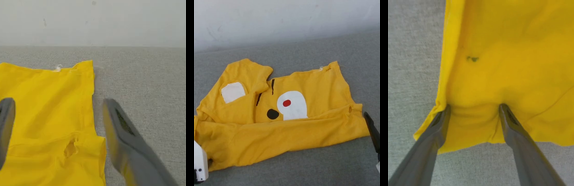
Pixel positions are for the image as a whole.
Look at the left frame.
Give me the range from the camera to point x=95, y=151. (in cm) Don't use digits. Answer: twenty-two centimetres
Give the 3D distance separating point x=150, y=131 and point x=153, y=96. (in cm) Don't use digits. Answer: seven centimetres
How far apart, point to point, are point x=95, y=151 and point x=46, y=176 in cm? Don't use digits. Answer: five centimetres
What is the depth value of point x=46, y=176 in cm? Don't use digits. Answer: twenty-two centimetres
What's the as-the-crow-flies distance from point x=103, y=36 to point x=34, y=3 in cm? Don't use digits. Answer: twenty centimetres
Would you say point x=150, y=131 or point x=103, y=36 is farther from the camera? Answer: point x=103, y=36
Are the camera and point x=153, y=96 separated by more than 10 centimetres? Answer: yes
